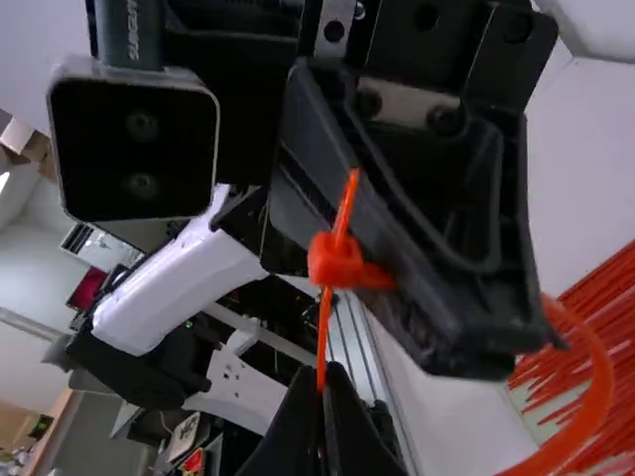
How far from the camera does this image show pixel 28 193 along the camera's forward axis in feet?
15.409

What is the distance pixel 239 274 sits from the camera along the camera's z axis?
27.9cm

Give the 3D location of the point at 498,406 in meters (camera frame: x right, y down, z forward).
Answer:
(0.248, 0.226, 0.533)

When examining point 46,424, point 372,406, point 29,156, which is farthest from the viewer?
point 46,424

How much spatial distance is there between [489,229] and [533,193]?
701 millimetres

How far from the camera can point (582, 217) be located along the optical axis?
1.908 ft

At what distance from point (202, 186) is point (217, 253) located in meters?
0.149

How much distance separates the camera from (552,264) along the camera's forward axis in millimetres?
583

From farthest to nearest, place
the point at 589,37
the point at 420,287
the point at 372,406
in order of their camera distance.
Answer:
the point at 589,37
the point at 372,406
the point at 420,287

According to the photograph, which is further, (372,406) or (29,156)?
(29,156)

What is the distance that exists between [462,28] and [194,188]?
0.091m

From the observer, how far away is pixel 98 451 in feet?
7.611

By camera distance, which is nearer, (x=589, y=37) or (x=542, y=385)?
(x=542, y=385)

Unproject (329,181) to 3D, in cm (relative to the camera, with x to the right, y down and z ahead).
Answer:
(0.3, -1.4, 8.9)

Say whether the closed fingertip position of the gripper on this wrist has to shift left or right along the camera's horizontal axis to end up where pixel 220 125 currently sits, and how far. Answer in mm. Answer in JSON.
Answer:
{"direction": "left", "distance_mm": 33}

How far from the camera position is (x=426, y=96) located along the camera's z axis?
10.2 centimetres

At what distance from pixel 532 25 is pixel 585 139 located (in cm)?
69.3

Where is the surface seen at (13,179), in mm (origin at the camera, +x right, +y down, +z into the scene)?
(-3377, -693, 4258)

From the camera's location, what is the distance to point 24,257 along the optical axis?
4550 mm

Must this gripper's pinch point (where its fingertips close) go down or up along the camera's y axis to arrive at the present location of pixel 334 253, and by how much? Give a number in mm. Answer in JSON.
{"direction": "up", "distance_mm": 33}

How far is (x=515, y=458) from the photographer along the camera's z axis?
0.482 metres

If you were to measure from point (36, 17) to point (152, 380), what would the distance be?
0.654 m

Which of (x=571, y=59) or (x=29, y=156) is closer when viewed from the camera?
(x=571, y=59)

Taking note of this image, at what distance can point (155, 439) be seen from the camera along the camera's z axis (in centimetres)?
185.7

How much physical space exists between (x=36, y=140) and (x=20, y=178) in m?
2.464

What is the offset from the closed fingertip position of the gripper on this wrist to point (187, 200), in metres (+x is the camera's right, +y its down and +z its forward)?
(-0.043, -0.048, 0.029)

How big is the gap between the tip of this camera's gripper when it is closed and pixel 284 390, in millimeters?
401
